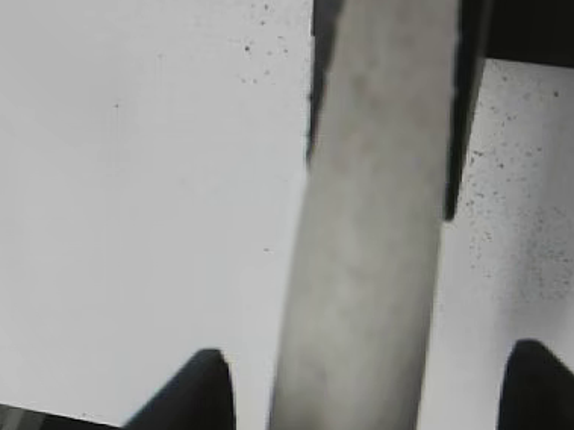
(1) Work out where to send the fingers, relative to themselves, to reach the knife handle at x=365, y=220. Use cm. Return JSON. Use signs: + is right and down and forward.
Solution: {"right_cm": -0.1, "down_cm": -4.4, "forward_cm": -2.9}
